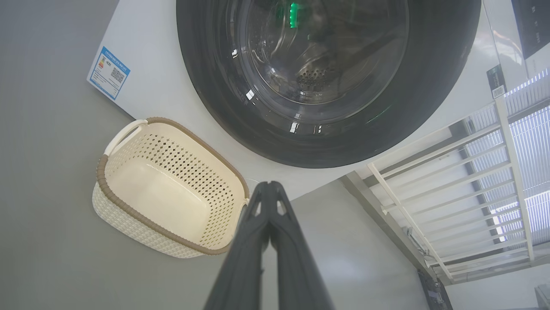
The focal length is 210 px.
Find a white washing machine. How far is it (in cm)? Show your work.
Position in the image: (306, 83)
Endpoints: (111, 99), (492, 99)
Size in pixels = 492 − 111 = 381 px
True size ≈ 82.0 cm
Distance from the camera = focal length × true size / size in pixels = 210 × 82.0 / 381 = 45.2 cm
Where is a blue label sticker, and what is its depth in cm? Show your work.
Position in the image: (109, 73)
Endpoints: (95, 65), (124, 81)
Size in pixels = √((124 − 95)² + (81 − 65)²) = 33 px
True size ≈ 7.3 cm
Distance from the camera = focal length × true size / size in pixels = 210 × 7.3 / 33 = 46.5 cm
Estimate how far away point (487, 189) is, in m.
1.55
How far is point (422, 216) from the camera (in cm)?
182.7
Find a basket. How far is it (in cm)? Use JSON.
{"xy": [170, 197], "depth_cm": 52.0}
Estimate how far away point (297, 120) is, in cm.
45.6
